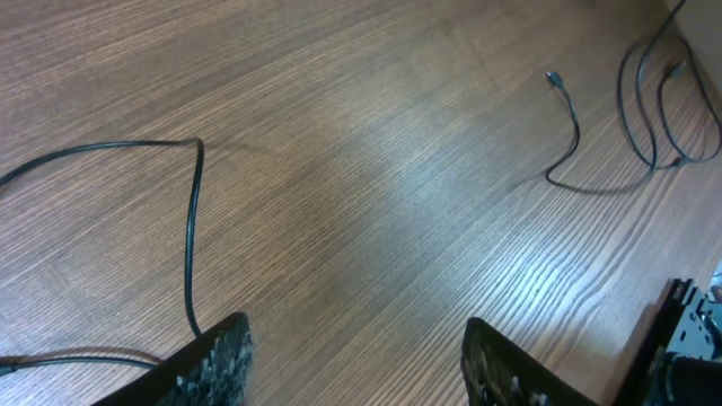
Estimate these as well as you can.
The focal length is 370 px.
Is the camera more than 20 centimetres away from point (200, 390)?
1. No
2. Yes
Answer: 1
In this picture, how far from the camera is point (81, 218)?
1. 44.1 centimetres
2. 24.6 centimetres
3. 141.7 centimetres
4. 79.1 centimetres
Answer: 2
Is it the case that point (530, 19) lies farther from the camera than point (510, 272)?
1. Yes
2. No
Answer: 1
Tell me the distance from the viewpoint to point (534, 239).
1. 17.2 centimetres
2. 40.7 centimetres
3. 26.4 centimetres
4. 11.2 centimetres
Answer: 2
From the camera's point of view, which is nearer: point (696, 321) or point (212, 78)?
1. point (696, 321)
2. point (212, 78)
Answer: 2
